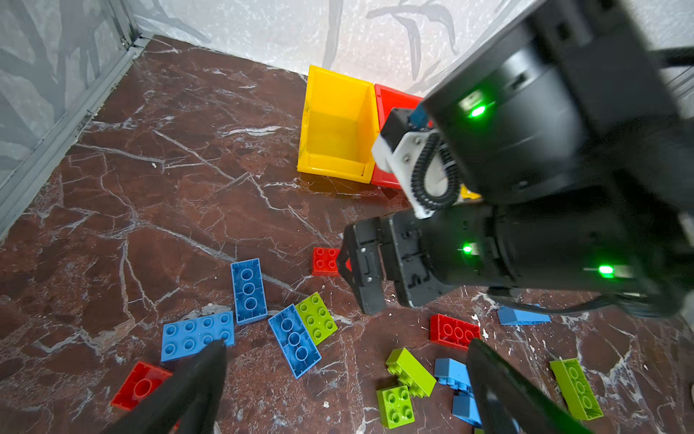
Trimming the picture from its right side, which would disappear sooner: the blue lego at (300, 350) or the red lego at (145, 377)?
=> the blue lego
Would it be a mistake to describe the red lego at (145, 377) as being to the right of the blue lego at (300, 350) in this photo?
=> yes
